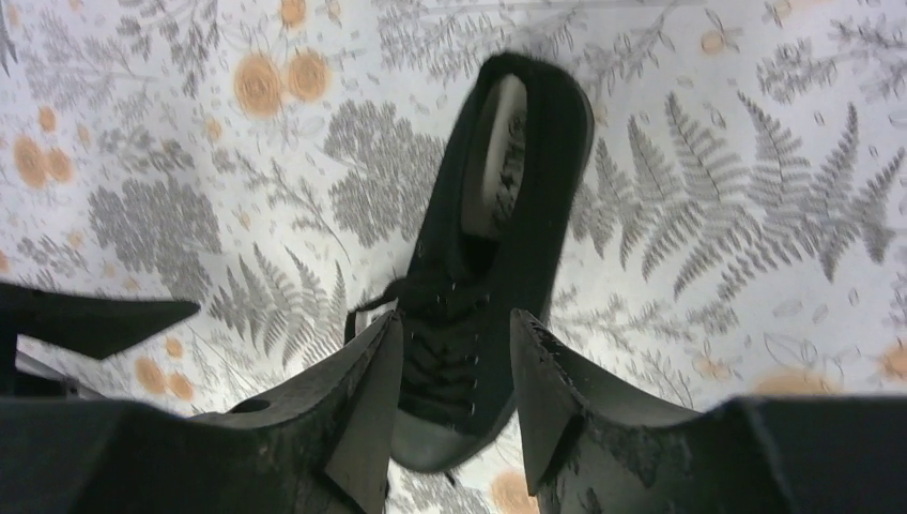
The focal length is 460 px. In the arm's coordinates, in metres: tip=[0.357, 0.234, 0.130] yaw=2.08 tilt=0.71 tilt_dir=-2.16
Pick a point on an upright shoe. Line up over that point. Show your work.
Upright shoe: at (503, 205)
Going straight down, the gripper lands at: (528, 251)
Gap right in the picture ~ -0.018 m
Gap up in the picture ~ 0.021 m
Picture right, in the arm's axes = (cos(yaw), sin(yaw)) = (cos(2.08), sin(2.08)) = (-0.487, 0.873)
Picture up, in the arm's axes = (-sin(yaw), cos(yaw)) = (-0.873, -0.487)
Move = gap right * picture right + gap up * picture up = -0.018 * (-0.487, 0.873) + 0.021 * (-0.873, -0.487) = (-0.010, -0.026) m
Goal = tip + move = (0.357, 0.234) + (-0.010, -0.026) = (0.347, 0.208) m
Distance to move = sqrt((-0.010)**2 + (-0.026)**2) = 0.028 m
Lined up already (within 0.02 m)? 0.028 >= 0.02, so no
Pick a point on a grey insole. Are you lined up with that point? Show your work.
Grey insole: at (503, 150)
Going straight down, the gripper lands at: (528, 251)
Gap right in the picture ~ -0.020 m
Gap up in the picture ~ 0.051 m
Picture right, in the arm's axes = (cos(yaw), sin(yaw)) = (cos(2.08), sin(2.08)) = (-0.487, 0.873)
Picture up, in the arm's axes = (-sin(yaw), cos(yaw)) = (-0.873, -0.487)
Move = gap right * picture right + gap up * picture up = -0.020 * (-0.487, 0.873) + 0.051 * (-0.873, -0.487) = (-0.035, -0.042) m
Goal = tip + move = (0.357, 0.234) + (-0.035, -0.042) = (0.322, 0.192) m
Distance to move = sqrt((-0.035)**2 + (-0.042)**2) = 0.055 m
Lined up (within 0.02 m)? 0.055 >= 0.02, so no
